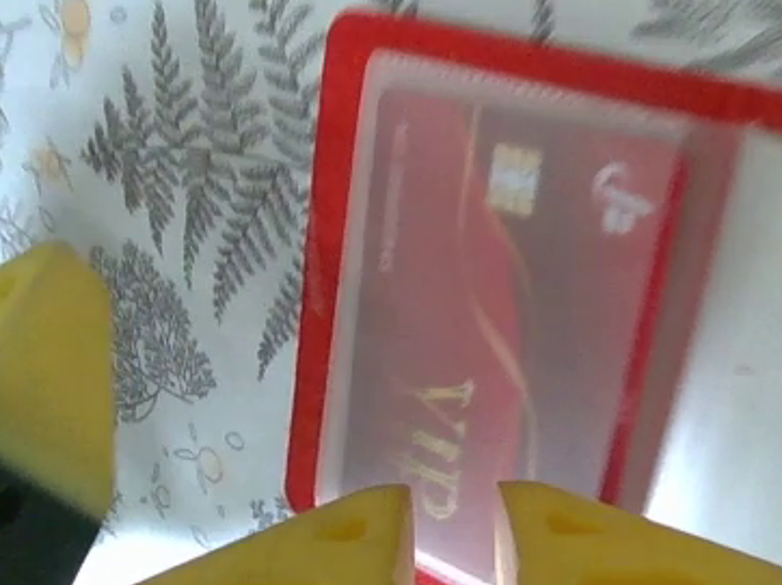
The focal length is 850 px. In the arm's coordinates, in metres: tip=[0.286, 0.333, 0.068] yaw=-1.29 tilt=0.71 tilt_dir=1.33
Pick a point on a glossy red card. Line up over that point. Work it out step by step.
Glossy red card: at (493, 311)
Going straight down, the gripper lands at: (640, 398)
Error right in the image ≈ -0.025 m
Error up in the image ≈ 0.011 m
Image right, in the arm's axes = (cos(yaw), sin(yaw)) = (cos(-1.29), sin(-1.29)) = (0.277, -0.961)
Image up, in the arm's axes = (-sin(yaw), cos(yaw)) = (0.961, 0.277)
Move = error right * image right + error up * image up = -0.025 * (0.277, -0.961) + 0.011 * (0.961, 0.277) = (0.004, 0.027) m
Target = tip + move = (0.286, 0.333) + (0.004, 0.027) = (0.290, 0.360) m
Distance to move = sqrt(0.004^2 + 0.027^2) = 0.027 m
Lined up before moving (within 0.02 m)? 0.027 >= 0.02, so no
